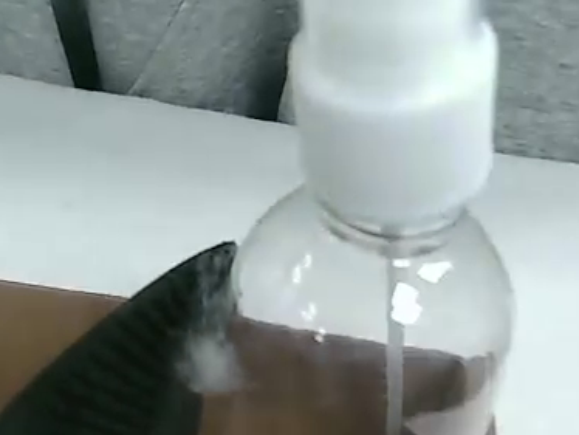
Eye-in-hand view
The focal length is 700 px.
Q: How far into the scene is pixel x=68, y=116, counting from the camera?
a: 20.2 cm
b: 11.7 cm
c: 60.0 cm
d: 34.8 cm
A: d
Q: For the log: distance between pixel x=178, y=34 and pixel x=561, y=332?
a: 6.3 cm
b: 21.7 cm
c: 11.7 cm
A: b
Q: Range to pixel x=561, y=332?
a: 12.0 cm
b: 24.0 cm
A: b
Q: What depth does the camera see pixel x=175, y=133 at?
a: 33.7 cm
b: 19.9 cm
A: a
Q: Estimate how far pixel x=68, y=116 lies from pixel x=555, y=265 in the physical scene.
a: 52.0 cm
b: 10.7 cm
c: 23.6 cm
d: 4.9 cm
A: c
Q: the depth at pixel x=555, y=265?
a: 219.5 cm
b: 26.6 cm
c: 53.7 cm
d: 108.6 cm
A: b
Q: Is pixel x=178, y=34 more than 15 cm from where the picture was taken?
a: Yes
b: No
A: a
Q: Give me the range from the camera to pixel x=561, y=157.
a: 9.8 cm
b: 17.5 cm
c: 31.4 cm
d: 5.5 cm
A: c
